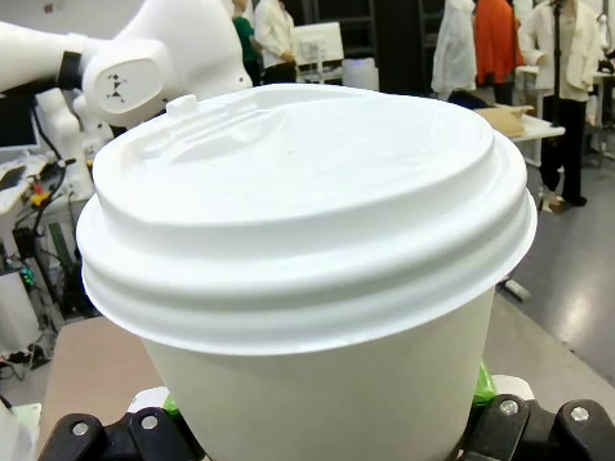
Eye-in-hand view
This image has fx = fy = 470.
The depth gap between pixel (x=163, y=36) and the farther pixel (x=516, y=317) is 169 centimeters.
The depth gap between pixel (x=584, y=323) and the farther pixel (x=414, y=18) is 426 centimeters.
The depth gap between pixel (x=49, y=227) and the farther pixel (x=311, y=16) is 378 centimeters.
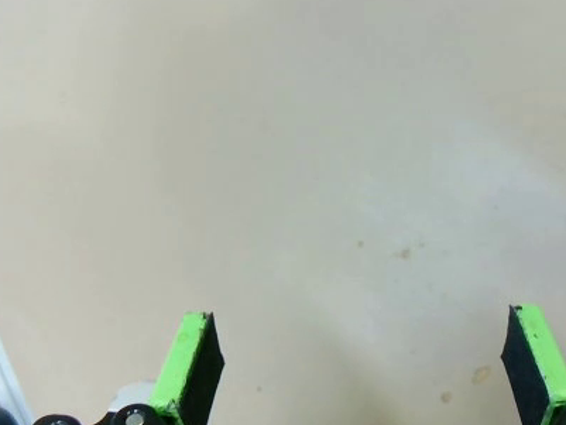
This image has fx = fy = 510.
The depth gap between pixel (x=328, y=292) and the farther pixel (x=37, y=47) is 13 centimeters.
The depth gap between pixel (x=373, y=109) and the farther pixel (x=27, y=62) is 12 centimeters.
